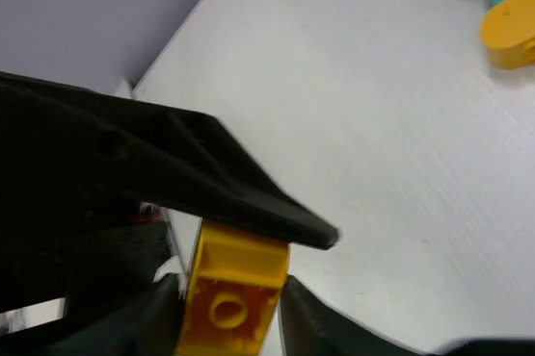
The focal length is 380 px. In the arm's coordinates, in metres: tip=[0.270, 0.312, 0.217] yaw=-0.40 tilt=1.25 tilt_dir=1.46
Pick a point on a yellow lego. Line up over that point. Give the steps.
Yellow lego: at (239, 267)
Going straight down, the gripper lands at: (408, 309)
Error right in the picture ≈ 0.017 m, ignoring height (the point only appears left of the landing spot because of the viewpoint)
Error up in the picture ≈ 0.001 m
Picture right, in the arm's axes = (cos(yaw), sin(yaw)) = (cos(-0.40), sin(-0.40)) = (0.921, -0.389)
Picture up, in the arm's axes = (-sin(yaw), cos(yaw)) = (0.389, 0.921)
Move = error right · picture right + error up · picture up = 0.017 · (0.921, -0.389) + 0.001 · (0.389, 0.921) = (0.016, -0.006) m
Goal = tip + move = (0.270, 0.312) + (0.016, -0.006) = (0.286, 0.306) m
Distance to move = √(0.016² + (-0.006)²) = 0.017 m
Lined up to begin with (within 0.02 m)? 0.017 < 0.02, so yes
